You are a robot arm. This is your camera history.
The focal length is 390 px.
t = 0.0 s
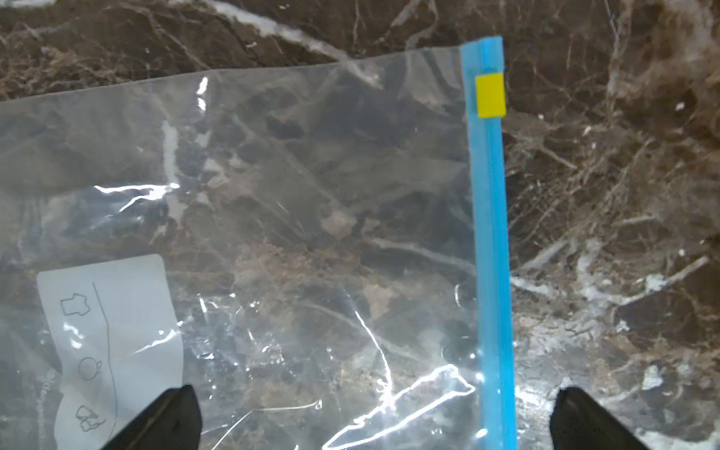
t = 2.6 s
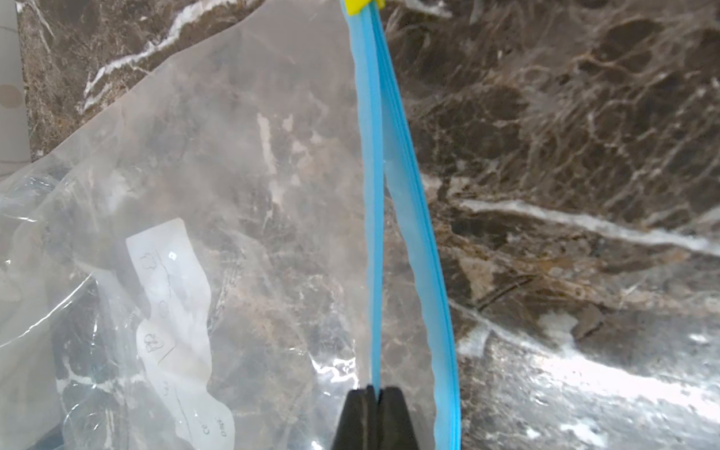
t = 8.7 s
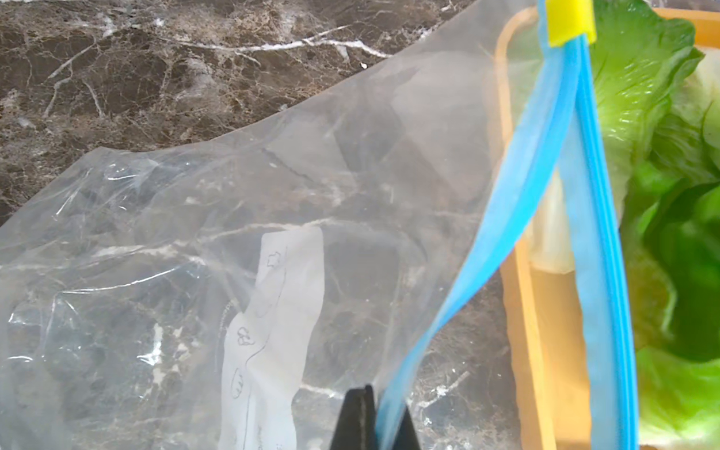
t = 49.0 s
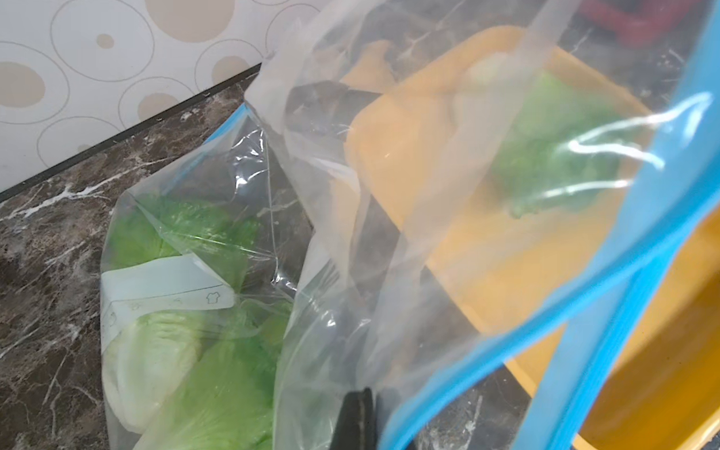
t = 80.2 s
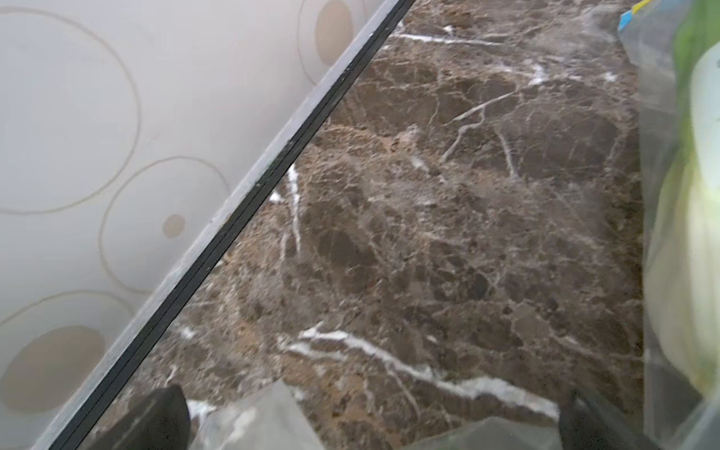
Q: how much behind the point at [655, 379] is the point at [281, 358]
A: 2.0 in.
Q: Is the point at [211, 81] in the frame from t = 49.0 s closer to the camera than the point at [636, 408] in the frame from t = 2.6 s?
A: No.
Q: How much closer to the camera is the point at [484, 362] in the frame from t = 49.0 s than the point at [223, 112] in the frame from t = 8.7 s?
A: 10.5 in.
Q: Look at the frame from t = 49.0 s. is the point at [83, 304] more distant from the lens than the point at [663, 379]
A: Yes.
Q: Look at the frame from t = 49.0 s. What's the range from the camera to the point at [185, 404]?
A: 11.2 in.
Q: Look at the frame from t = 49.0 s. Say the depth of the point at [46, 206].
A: 19.4 in.
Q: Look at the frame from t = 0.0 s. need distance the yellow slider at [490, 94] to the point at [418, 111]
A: 1.4 in.
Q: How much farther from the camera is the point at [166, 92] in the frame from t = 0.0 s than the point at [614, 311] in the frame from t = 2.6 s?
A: 1.7 in.
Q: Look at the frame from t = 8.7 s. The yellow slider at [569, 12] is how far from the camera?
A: 3.3 in.
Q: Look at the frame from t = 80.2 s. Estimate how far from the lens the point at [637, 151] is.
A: 8.2 in.
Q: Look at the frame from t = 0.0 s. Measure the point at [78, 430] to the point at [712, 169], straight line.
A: 11.5 in.
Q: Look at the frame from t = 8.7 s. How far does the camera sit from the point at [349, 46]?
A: 13.8 in.
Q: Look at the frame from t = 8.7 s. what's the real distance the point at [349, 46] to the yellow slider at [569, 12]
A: 11.6 in.
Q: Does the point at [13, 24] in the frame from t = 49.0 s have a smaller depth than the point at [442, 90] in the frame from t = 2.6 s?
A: No.
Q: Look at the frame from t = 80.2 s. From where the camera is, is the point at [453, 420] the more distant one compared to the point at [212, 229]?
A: No.
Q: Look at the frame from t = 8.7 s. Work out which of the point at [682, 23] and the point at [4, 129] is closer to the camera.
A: The point at [682, 23].
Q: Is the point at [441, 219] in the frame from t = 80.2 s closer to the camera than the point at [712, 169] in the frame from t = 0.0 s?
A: No.
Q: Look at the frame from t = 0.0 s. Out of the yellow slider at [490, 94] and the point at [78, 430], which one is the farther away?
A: The point at [78, 430].
